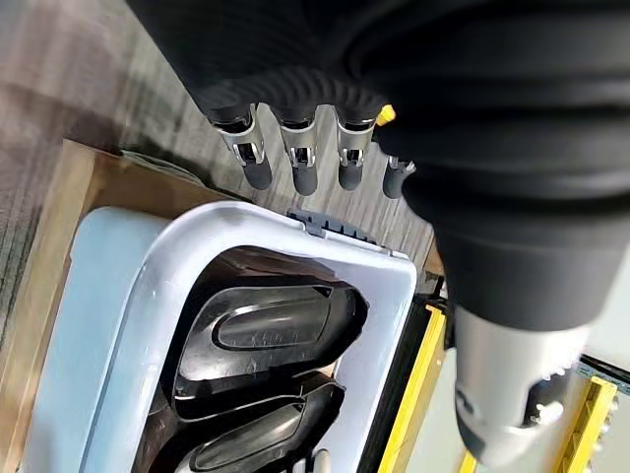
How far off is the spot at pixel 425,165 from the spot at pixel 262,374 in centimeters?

Roughly 36.7 cm in a straight line.

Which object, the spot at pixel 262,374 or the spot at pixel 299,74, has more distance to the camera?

The spot at pixel 262,374 is farther.

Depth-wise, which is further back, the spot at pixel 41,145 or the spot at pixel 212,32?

The spot at pixel 41,145, by depth.

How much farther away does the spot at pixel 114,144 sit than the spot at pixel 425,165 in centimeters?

By about 45.3 cm.

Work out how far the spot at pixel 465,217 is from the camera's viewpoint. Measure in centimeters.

The camera is 5.6 cm from the spot at pixel 465,217.

